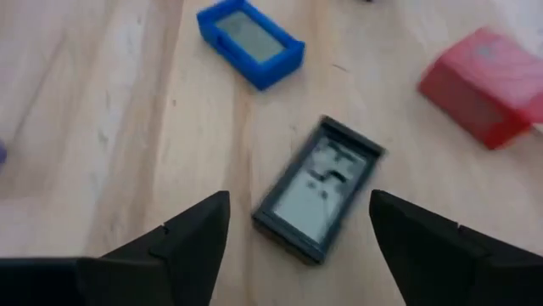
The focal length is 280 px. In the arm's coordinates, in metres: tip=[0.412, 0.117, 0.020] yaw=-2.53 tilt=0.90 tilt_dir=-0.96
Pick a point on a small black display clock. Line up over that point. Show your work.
Small black display clock: at (300, 213)
Going straight down, the gripper lands at: (297, 208)
Offset right in the picture: about 0.001 m
Offset up in the picture: about -0.002 m
Picture right, in the arm's axes = (cos(yaw), sin(yaw)) = (cos(-2.53), sin(-2.53)) = (-0.819, -0.574)
Picture up, in the arm's axes = (-sin(yaw), cos(yaw)) = (0.574, -0.819)
Move = offset right * picture right + offset up * picture up = 0.001 * (-0.819, -0.574) + (-0.002) * (0.574, -0.819) = (-0.002, 0.001) m
New position = tip + move = (0.412, 0.117) + (-0.002, 0.001) = (0.410, 0.118) m
Distance to move = sqrt((-0.002)^2 + 0.001^2) = 0.002 m
Lined up before the move (within 0.02 m)? 0.002 < 0.02, so yes
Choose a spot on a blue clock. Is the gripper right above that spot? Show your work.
Blue clock: at (255, 45)
Going straight down, the gripper lands at: (297, 208)
Offset right in the picture: about -0.020 m
Offset up in the picture: about 0.096 m
Picture right, in the arm's axes = (cos(yaw), sin(yaw)) = (cos(-2.53), sin(-2.53)) = (-0.819, -0.574)
Picture up, in the arm's axes = (-sin(yaw), cos(yaw)) = (0.574, -0.819)
Move = offset right * picture right + offset up * picture up = -0.020 * (-0.819, -0.574) + 0.096 * (0.574, -0.819) = (0.071, -0.067) m
New position = tip + move = (0.412, 0.117) + (0.071, -0.067) = (0.483, 0.050) m
Distance to move = sqrt(0.071^2 + (-0.067)^2) = 0.098 m
Lined up (within 0.02 m)? 0.098 >= 0.02, so no
